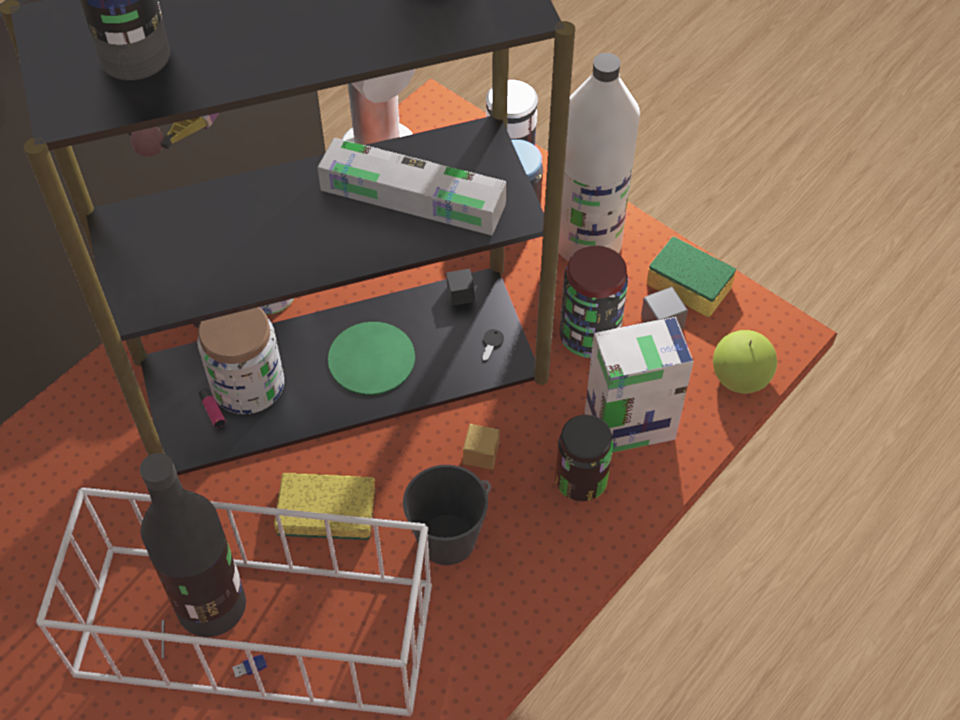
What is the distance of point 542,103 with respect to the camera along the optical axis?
3.042 metres

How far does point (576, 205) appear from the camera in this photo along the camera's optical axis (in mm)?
1644

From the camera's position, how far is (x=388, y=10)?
119.1cm

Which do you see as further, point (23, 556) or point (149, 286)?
point (23, 556)

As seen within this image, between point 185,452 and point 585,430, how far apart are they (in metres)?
0.466

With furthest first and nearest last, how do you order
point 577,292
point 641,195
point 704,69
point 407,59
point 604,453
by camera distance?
point 704,69 → point 641,195 → point 577,292 → point 604,453 → point 407,59

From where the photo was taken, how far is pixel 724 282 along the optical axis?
5.485ft

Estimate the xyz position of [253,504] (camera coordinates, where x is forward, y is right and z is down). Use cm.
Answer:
(154.2, -25.8, 16.4)

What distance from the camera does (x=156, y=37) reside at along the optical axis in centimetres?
112.5

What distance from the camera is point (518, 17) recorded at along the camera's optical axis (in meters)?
1.186

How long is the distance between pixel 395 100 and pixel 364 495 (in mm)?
521

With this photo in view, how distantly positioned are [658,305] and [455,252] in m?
0.360

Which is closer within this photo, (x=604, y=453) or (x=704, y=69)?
(x=604, y=453)

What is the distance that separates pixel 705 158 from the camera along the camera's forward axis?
9.678ft

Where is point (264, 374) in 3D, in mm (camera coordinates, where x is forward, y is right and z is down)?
(1547, -246, 17)

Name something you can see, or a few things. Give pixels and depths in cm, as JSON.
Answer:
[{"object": "key", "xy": [492, 341], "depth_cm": 165.4}, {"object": "cup", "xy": [447, 511], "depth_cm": 152.6}]

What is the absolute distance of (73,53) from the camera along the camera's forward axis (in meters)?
1.161

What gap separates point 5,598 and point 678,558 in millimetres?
1282
